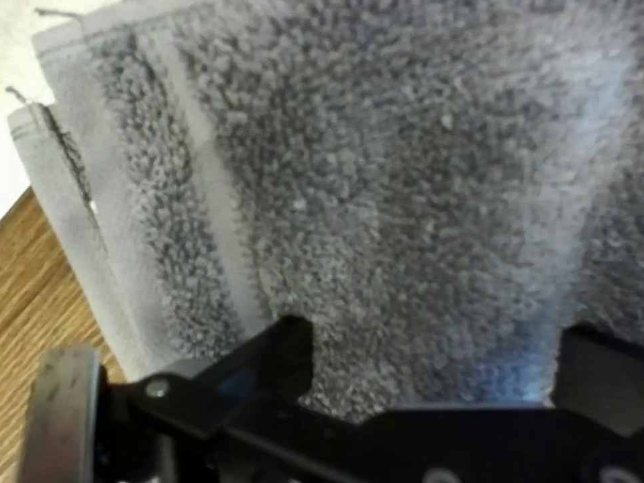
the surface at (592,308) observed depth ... 12.3 cm.
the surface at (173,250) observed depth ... 13.0 cm.
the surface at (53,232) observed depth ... 13.9 cm.
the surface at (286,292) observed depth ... 13.4 cm.
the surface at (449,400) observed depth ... 13.7 cm.
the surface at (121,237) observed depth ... 13.0 cm.
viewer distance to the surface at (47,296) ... 14.6 cm.
